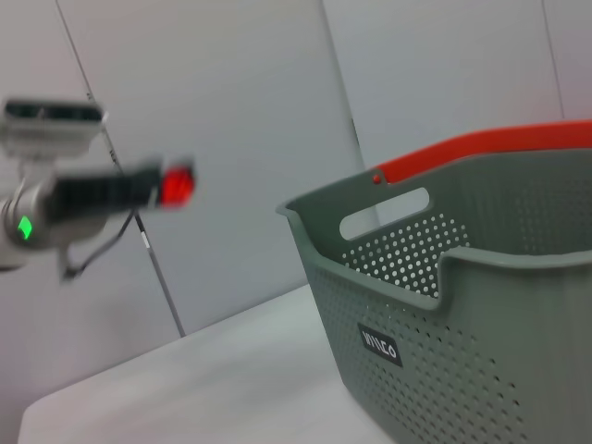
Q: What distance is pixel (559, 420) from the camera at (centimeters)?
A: Approximately 27.0 centimeters.
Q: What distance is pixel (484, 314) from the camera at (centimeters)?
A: Approximately 28.5 centimeters.
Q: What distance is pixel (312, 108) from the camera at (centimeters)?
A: Approximately 89.0 centimeters.
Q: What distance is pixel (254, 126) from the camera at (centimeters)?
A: Approximately 86.1 centimeters.
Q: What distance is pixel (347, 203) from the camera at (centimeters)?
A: Approximately 58.9 centimeters.
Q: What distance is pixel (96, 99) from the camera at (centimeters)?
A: Approximately 78.1 centimeters.
